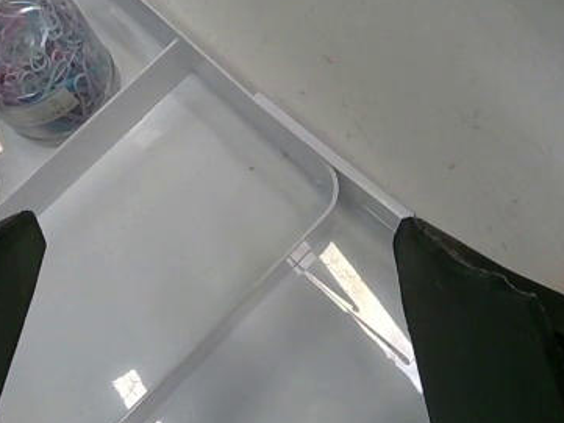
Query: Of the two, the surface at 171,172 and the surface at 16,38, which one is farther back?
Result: surface at 171,172
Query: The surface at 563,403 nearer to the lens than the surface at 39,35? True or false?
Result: True
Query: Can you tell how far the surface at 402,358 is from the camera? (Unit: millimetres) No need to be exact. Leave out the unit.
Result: 258
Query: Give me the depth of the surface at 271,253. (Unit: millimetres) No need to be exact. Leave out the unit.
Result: 271
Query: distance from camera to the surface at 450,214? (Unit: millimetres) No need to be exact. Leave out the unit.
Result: 274
